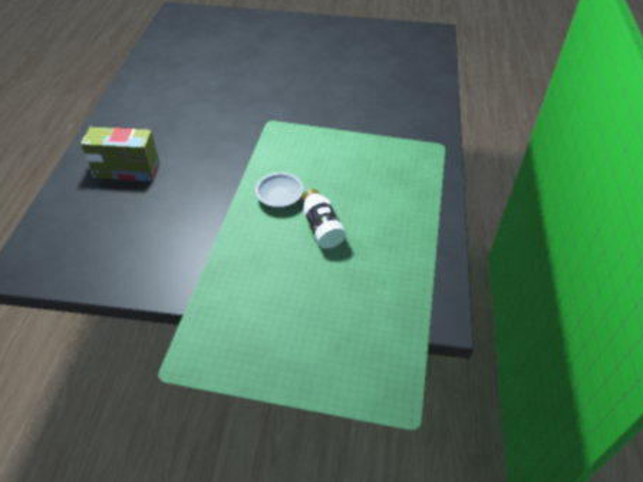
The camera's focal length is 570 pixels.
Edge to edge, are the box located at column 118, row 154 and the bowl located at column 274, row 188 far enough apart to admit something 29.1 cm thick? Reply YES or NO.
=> NO
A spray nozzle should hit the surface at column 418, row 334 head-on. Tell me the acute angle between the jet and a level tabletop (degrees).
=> 90
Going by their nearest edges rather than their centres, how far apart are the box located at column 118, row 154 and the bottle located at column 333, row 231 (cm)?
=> 26.8
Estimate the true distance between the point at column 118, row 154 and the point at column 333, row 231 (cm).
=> 39.0
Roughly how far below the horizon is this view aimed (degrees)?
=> 50
